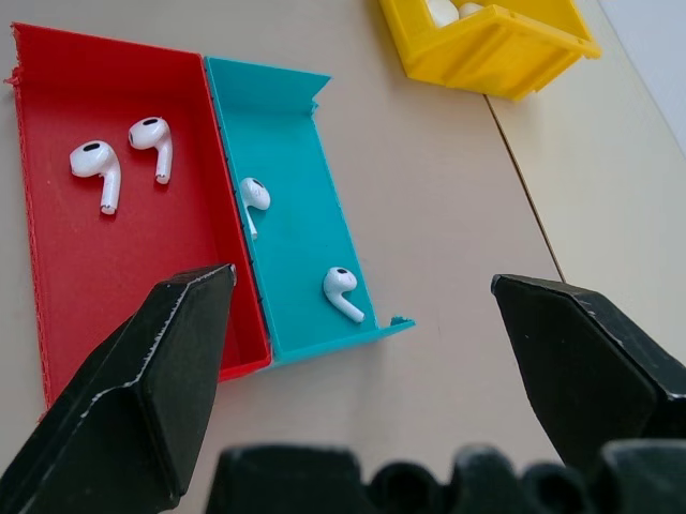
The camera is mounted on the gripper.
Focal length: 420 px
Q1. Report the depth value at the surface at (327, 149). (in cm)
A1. 26 cm

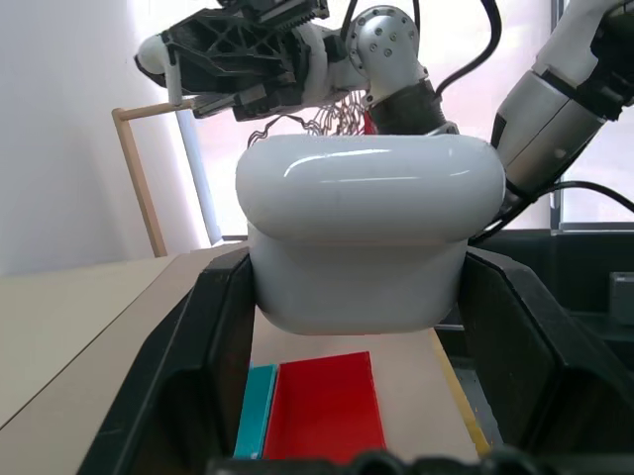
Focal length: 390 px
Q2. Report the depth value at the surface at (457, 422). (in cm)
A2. 25 cm

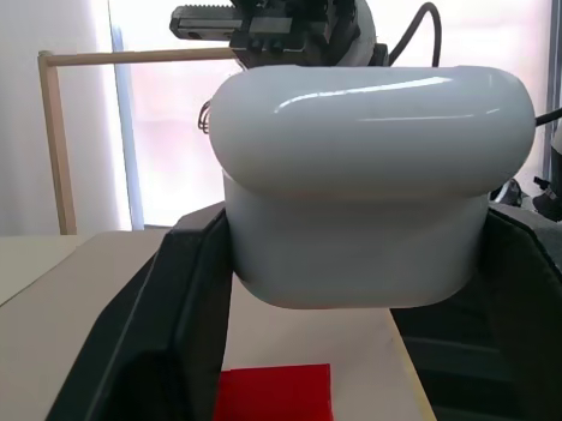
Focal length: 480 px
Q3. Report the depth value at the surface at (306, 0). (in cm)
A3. 17 cm

